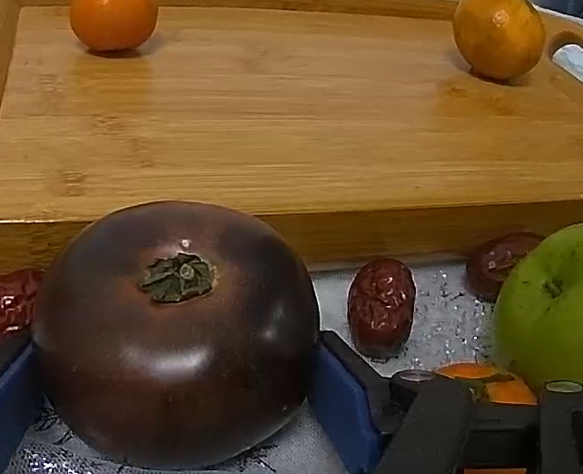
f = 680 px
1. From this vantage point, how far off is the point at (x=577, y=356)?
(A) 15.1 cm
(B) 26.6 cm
(A)
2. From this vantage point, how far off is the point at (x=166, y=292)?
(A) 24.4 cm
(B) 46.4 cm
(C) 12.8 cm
(C)
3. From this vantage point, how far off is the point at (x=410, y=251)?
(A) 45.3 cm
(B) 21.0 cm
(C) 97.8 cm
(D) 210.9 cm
(B)
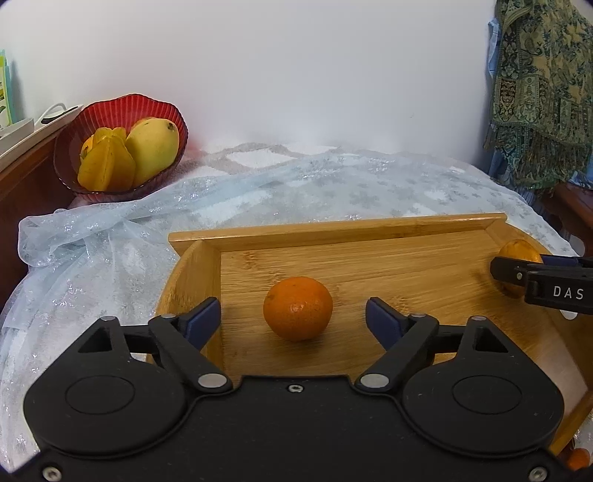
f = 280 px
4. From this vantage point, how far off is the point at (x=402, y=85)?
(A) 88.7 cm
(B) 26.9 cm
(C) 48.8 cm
(C)
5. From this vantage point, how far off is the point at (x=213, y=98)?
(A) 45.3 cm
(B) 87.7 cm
(A)
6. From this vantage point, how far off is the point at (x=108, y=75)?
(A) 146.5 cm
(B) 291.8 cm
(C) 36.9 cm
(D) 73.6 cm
(C)
